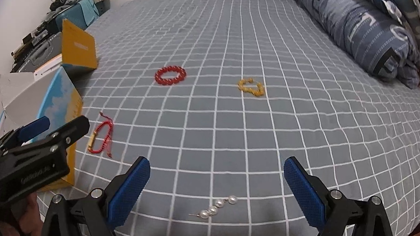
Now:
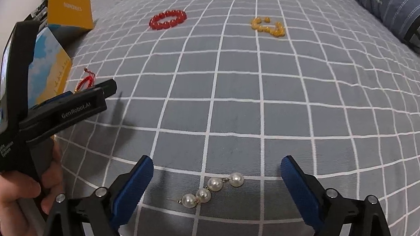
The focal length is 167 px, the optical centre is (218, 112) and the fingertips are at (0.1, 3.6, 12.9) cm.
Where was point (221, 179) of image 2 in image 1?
[223, 199]
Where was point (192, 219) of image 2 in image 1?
[206, 225]
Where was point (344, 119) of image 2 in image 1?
[305, 157]
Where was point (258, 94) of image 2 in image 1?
[243, 145]
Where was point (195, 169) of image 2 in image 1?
[205, 195]
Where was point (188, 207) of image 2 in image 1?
[203, 218]
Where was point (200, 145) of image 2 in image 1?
[207, 179]
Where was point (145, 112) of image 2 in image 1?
[165, 157]
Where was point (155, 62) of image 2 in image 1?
[166, 118]
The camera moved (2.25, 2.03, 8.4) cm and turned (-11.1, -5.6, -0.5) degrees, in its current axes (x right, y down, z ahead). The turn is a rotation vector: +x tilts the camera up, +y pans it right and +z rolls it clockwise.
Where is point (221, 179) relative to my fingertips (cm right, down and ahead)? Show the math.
Same point in image 1: (223, 199)
Lens distortion: significant, but it mostly cancels in the depth
Without the rotation = (223, 199) rotated by (11.1, 5.6, 0.5) degrees = (238, 162)
Shift in x = 238 - 221 = 17 px
Pixels from centre = 238 - 218 = 20 px
Depth = (focal length · move right - pixels from centre · move ahead) / shift = (167 · 2.25 - 20 · 8.4) / 17 = (375.75 - 168) / 17 = 207.75 / 17 = 12.2 cm
Right of the camera ≈ 0.2 cm
Down from the camera ≈ 5.2 cm
From the fingertips = (right, down, depth) - fingertips = (0.2, 5.2, 12.2) - (0.1, 3.6, 12.9) = (0.1, 1.6, -0.7) cm
Between the fingers? maybe
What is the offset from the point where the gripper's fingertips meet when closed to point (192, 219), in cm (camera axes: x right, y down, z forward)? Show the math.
Same point in image 1: (206, 225)
Lens distortion: too large to triangulate
Depth ≈ 11.0 cm
Right of the camera ≈ -2.1 cm
Down from the camera ≈ 8.4 cm
From the fingertips = (right, down, depth) - fingertips = (-2.1, 8.4, 11.0) - (0.1, 3.6, 12.9) = (-2.2, 4.8, -1.9) cm
Between the fingers? no
